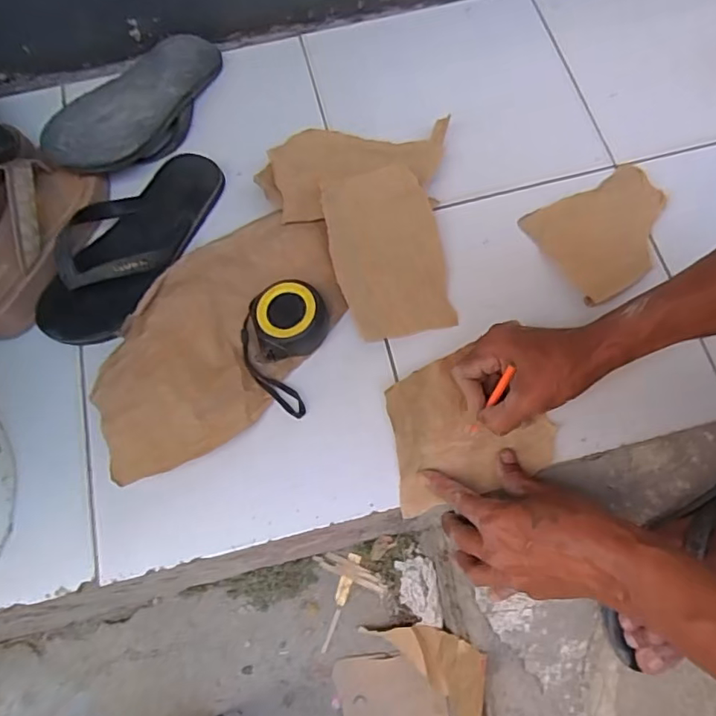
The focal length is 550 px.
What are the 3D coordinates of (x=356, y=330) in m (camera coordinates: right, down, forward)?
(-0.001, -0.026, 0.549)

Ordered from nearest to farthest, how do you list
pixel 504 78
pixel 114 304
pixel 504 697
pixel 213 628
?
pixel 504 697, pixel 114 304, pixel 213 628, pixel 504 78

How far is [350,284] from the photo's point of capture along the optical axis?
55.0cm

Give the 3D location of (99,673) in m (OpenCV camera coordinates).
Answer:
(-0.293, 0.361, 0.631)

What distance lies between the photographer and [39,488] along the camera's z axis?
534 mm

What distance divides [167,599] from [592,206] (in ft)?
2.125

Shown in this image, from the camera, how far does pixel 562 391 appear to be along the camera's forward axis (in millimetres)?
446

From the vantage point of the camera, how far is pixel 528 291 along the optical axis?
562 mm

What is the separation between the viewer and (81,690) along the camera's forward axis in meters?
0.628

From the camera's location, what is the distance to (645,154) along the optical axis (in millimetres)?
610

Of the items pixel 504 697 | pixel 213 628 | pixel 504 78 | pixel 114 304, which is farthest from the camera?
pixel 504 78

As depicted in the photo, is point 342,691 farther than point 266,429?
Yes

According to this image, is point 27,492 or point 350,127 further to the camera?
point 350,127

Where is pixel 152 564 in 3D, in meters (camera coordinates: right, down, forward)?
(-0.181, 0.183, 0.490)

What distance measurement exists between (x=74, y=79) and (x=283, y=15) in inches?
10.43

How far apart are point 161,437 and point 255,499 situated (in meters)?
0.100

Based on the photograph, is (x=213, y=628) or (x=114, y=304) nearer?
(x=114, y=304)

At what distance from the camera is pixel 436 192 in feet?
1.996

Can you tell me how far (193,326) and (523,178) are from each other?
39.0 cm

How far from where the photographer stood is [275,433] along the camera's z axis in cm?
52.3

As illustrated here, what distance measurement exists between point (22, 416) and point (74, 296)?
127mm

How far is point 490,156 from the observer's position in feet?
2.067

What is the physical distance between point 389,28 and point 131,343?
1.691 feet
